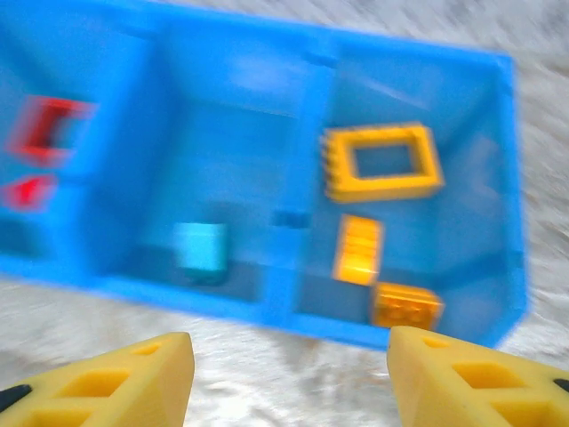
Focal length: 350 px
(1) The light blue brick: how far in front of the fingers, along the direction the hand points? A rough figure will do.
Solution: 18 cm
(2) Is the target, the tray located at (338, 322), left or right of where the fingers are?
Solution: right
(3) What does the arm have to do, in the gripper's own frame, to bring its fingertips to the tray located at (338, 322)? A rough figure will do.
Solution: right 4 cm, down 11 cm, forward 13 cm
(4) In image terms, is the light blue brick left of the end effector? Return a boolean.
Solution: true
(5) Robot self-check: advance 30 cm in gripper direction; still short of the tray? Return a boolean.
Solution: false
